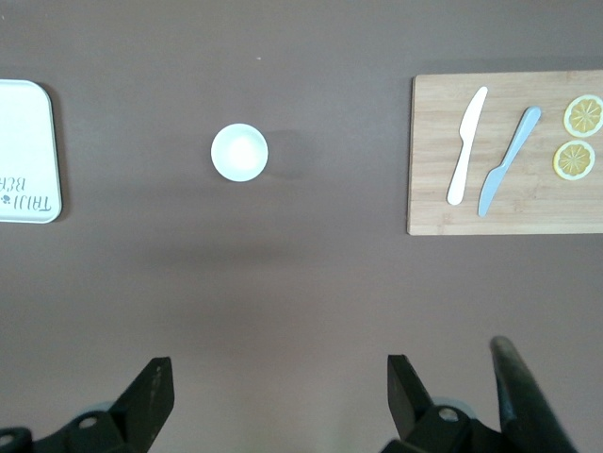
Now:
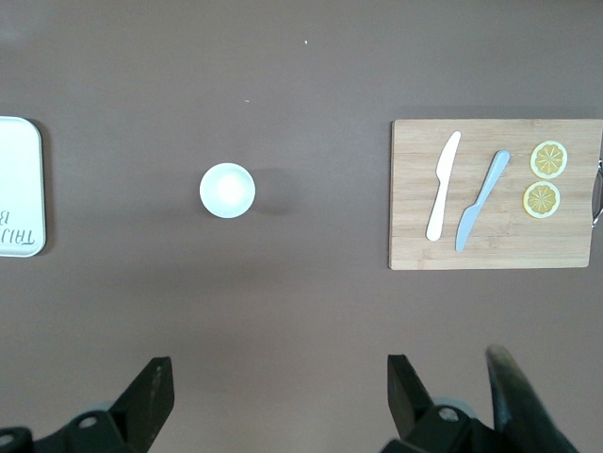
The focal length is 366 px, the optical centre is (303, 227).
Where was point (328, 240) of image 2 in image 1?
[344, 204]
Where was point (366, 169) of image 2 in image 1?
[384, 129]
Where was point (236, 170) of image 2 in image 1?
[249, 131]
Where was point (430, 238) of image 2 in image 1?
[451, 202]
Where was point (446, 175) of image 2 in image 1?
[470, 134]
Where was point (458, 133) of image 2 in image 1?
[484, 89]
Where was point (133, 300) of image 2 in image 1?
[149, 266]
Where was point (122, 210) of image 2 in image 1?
[135, 176]
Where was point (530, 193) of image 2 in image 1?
[562, 154]
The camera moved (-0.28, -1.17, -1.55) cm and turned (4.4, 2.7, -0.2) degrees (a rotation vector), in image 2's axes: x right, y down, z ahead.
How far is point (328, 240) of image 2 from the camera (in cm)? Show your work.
Match in image 1: (344, 204)
Lens distortion: small
Without the rotation = (344, 204) rotated by (-4.4, -2.7, 0.2) degrees = (327, 232)
Disparity in y = 232 - 240 = -8 px, too small to triangulate
Depth by eye ≈ 59.6 cm
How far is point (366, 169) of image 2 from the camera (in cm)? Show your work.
Match in image 1: (384, 129)
Lens distortion: small
Without the rotation = (384, 129) rotated by (-4.4, -2.7, 0.2) degrees = (365, 160)
Disparity in y = 160 - 169 = -9 px, too small to triangulate
Depth by eye ≈ 58.2 cm
